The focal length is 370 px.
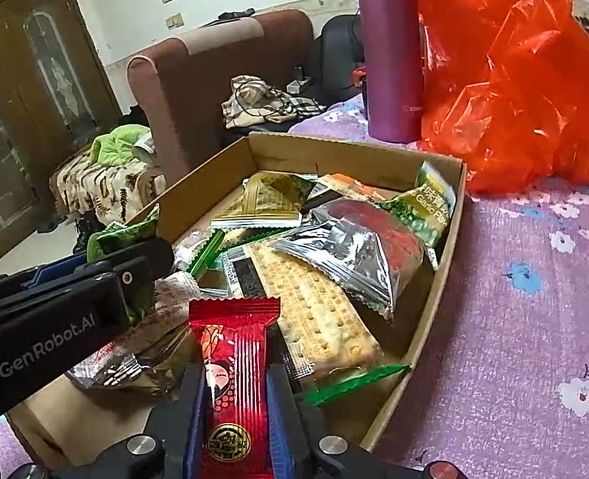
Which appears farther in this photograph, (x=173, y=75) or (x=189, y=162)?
(x=189, y=162)

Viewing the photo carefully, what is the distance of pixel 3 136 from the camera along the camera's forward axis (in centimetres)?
209.4

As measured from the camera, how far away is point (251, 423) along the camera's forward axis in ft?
0.314

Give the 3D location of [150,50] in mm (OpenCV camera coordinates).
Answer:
(-469, -681, 1091)

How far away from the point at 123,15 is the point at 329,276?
3094 millimetres

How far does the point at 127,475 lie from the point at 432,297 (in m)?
0.142

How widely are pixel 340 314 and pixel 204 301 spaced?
54 mm

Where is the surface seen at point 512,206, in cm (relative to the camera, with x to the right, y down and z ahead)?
(17.9, -3.1, 26.0)

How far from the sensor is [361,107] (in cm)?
48.4

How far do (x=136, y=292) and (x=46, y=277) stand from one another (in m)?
0.048

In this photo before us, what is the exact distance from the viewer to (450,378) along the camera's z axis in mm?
156

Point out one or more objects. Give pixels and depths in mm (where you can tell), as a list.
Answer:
- green pea packet (432, 201): 230 mm
- silver packet (348, 255): 163 mm
- cracker pack (312, 308): 148 mm
- purple flowered cloth (563, 344)
- slim red candy packet (236, 386): 104 mm

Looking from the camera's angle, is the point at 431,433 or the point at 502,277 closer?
the point at 431,433

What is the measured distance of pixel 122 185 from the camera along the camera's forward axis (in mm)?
1622

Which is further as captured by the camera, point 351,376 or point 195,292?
point 195,292

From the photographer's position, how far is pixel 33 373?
0.217ft

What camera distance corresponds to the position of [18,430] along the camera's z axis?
0.371 ft

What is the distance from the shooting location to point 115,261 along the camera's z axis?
13.8cm
